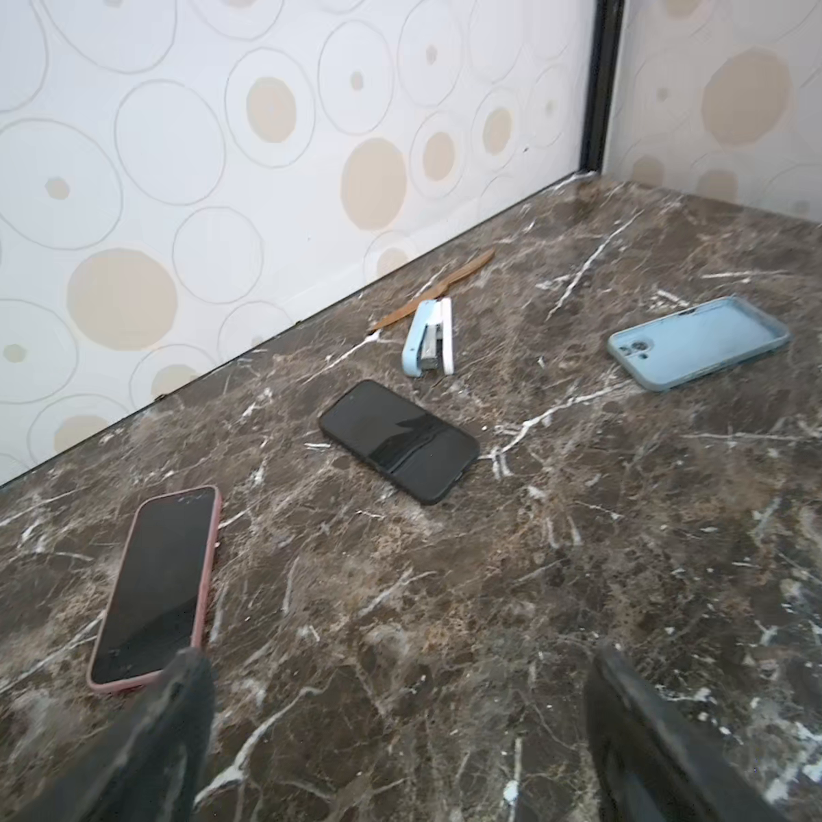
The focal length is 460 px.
[request] I'm trying to figure out where the blue-white stapler is compared to the tips of the gripper fingers. Can you give me x, y, z in metres? The axes follow the camera: x right, y down, z forward.
[reply] (0.034, -0.113, 0.386)
